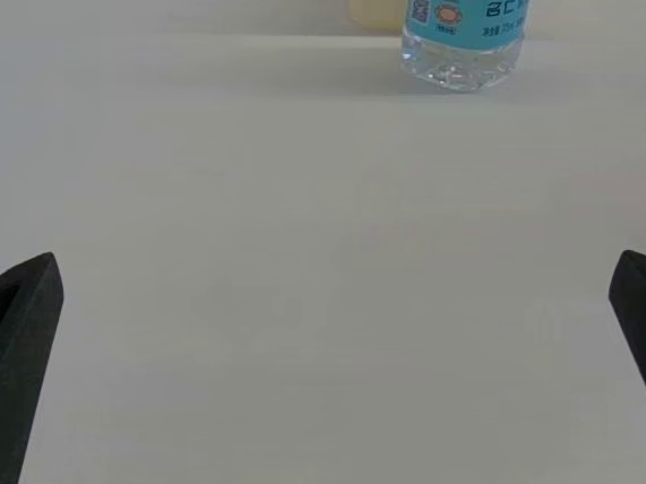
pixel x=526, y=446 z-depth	21 cm.
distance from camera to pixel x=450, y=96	41 cm.
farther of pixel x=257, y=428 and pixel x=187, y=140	Pixel x=187, y=140.
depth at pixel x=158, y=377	23 cm.
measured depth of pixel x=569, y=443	22 cm.
